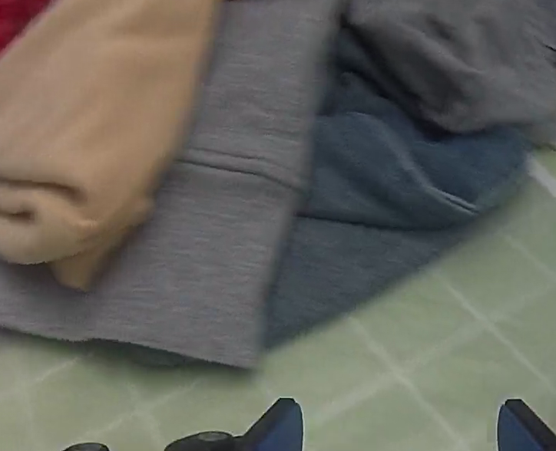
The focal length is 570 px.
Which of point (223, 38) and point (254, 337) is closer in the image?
point (254, 337)

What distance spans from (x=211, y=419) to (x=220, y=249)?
0.217 ft

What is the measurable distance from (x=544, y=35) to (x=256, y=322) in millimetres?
348

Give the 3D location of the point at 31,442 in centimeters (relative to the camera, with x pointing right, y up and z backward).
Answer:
(-10.2, -8.1, -20.1)

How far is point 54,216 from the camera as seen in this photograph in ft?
0.648

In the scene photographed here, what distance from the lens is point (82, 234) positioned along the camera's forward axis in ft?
0.651

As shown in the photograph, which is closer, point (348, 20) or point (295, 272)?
point (295, 272)

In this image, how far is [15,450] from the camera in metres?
0.199

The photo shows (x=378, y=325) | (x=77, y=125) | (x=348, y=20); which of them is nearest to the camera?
(x=77, y=125)

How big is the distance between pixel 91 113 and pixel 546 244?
8.42 inches

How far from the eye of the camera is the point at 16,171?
21.3cm

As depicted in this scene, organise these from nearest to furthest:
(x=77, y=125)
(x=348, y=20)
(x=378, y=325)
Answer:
(x=77, y=125) < (x=378, y=325) < (x=348, y=20)

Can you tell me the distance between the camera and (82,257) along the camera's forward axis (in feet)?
0.714

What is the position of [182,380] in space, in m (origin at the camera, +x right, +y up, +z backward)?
(-0.039, -0.060, -0.219)

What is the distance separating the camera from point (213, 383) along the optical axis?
0.711ft

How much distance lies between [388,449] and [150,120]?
0.150m

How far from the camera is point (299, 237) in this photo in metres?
0.247

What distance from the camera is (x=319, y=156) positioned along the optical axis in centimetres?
25.6

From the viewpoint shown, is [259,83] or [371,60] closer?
[259,83]

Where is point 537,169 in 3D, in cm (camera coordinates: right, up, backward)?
(14.5, 3.4, -29.9)

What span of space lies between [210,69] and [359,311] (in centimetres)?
12.4

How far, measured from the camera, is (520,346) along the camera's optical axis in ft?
0.708

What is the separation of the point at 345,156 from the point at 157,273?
9.7 cm
